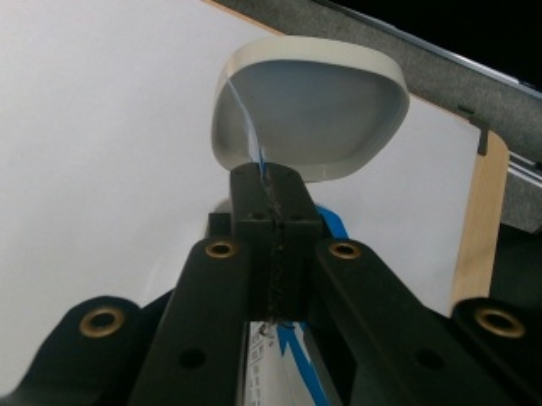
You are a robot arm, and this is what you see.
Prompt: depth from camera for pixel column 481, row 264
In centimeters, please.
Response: Approximately 33.0 centimeters

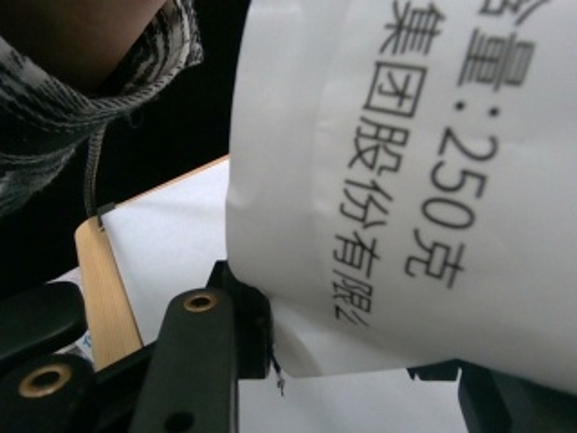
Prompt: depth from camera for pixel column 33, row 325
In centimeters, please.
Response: Approximately 35.3 centimeters

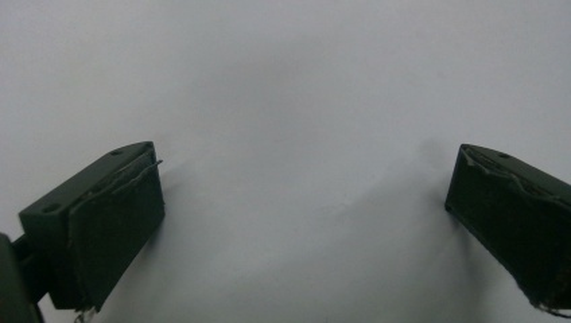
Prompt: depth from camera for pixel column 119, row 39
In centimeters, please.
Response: Approximately 11.8 centimeters

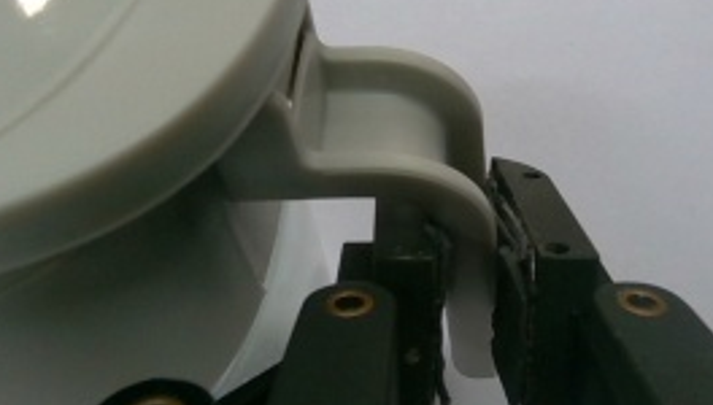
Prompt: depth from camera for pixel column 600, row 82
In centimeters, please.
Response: Approximately 19.8 centimeters

